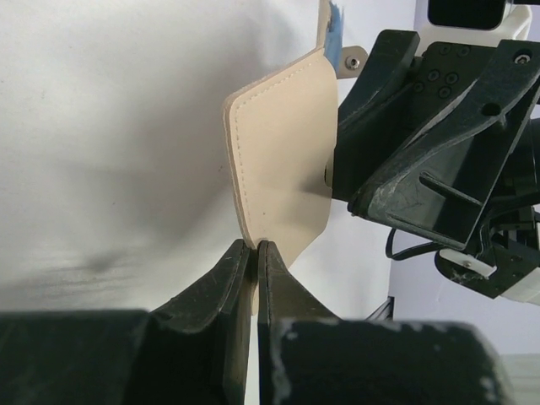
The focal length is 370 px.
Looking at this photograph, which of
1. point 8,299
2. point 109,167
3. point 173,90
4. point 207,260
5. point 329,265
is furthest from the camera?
point 329,265

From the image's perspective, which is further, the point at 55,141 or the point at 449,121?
the point at 449,121

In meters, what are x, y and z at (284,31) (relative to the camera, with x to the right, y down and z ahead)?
(0.011, -0.132, 0.283)

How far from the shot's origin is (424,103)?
0.193 meters

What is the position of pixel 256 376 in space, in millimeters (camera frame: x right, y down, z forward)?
(-2, 26, 54)

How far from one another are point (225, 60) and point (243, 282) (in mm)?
160

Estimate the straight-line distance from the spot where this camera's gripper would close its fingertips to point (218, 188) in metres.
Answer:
0.085

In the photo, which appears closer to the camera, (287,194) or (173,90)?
(287,194)

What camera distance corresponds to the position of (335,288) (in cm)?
45.2

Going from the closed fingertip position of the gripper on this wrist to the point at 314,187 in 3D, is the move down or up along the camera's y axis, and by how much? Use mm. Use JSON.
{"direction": "up", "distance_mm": 25}

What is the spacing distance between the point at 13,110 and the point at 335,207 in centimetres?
34.5

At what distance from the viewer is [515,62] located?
16.7 centimetres

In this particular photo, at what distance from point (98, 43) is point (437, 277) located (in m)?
0.802

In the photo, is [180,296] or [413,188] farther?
[413,188]

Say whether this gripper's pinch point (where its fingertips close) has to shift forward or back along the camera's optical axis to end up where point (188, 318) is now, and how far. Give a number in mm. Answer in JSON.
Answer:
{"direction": "back", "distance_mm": 77}

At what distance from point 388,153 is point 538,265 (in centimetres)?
16.9

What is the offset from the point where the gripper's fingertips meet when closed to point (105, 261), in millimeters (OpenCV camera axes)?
(-66, 8, 9)

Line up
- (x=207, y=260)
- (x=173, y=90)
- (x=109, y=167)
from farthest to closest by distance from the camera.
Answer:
1. (x=207, y=260)
2. (x=173, y=90)
3. (x=109, y=167)

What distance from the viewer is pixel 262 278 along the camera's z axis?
101 mm

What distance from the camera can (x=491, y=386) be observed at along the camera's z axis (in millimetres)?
30

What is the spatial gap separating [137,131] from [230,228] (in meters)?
0.095

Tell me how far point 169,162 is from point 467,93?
146 millimetres

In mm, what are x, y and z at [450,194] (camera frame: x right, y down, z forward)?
(87, -4, 175)

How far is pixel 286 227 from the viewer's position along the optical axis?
0.151m

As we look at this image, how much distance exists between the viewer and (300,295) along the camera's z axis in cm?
8.8

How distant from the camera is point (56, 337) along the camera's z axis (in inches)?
1.28

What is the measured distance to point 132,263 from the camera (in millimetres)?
171
